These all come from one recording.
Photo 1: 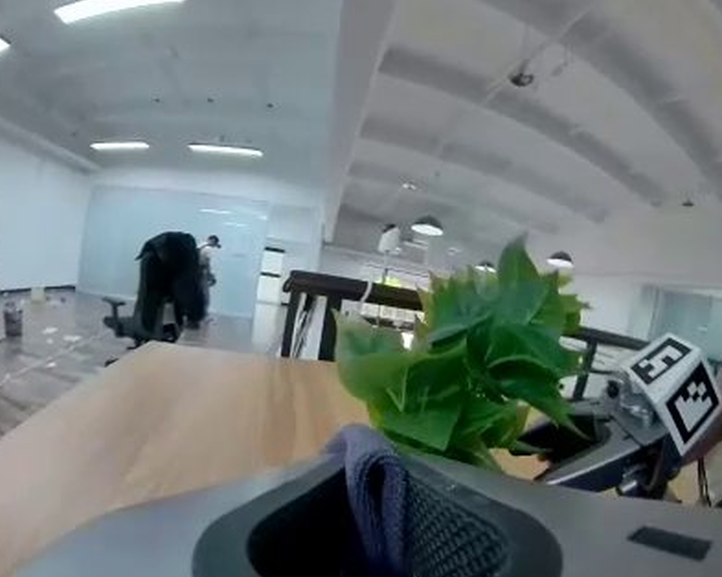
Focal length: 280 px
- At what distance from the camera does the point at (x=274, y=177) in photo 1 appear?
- 4.98 m.
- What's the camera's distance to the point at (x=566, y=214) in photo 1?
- 5.12 m.
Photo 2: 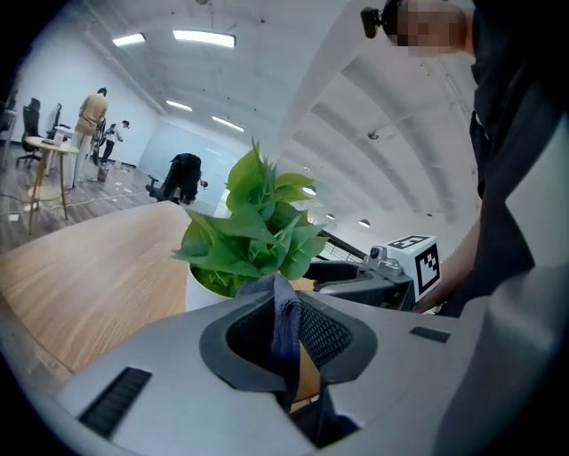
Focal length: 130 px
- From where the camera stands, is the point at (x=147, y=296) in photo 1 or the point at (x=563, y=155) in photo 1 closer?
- The point at (x=147, y=296) in photo 1.
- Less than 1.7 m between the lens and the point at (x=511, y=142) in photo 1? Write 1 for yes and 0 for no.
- 0
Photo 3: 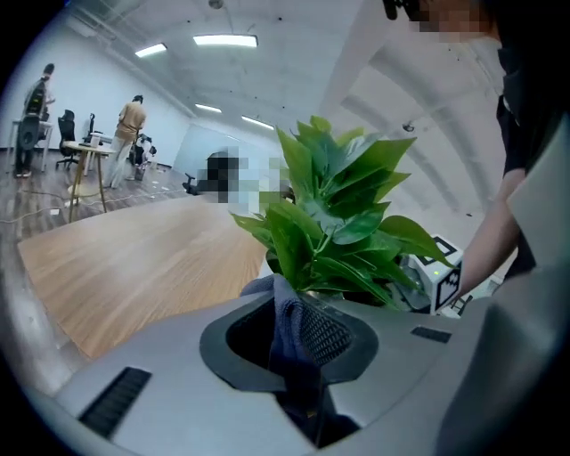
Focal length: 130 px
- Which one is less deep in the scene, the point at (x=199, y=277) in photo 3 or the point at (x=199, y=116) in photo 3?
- The point at (x=199, y=277) in photo 3.
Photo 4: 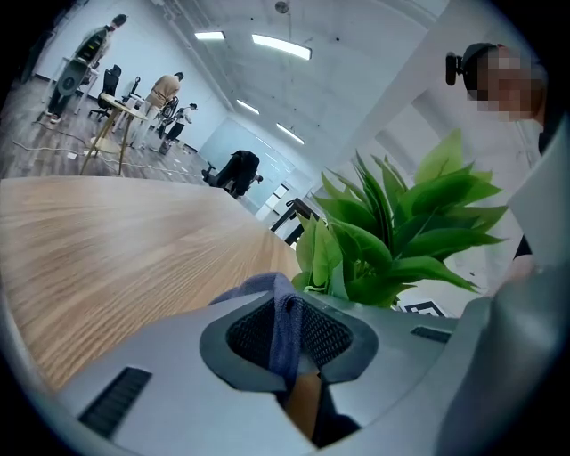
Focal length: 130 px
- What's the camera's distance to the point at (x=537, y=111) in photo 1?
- 3.02 m.
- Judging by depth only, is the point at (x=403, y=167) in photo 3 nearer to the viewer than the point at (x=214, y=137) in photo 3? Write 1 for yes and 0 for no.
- 1
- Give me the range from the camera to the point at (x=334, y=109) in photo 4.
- 2.68 m.
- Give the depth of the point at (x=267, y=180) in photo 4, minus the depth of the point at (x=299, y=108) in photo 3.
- 2.03 m.
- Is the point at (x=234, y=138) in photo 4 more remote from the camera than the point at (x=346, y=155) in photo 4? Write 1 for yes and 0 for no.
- 1
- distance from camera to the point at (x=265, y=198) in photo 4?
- 5.36 m.
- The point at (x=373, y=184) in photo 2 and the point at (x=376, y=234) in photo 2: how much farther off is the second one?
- 1.38 m.
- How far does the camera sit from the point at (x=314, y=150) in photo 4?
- 4.61 m.
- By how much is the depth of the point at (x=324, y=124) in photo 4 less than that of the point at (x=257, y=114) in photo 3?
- 0.53 m.
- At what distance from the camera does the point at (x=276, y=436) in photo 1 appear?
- 0.38 m.
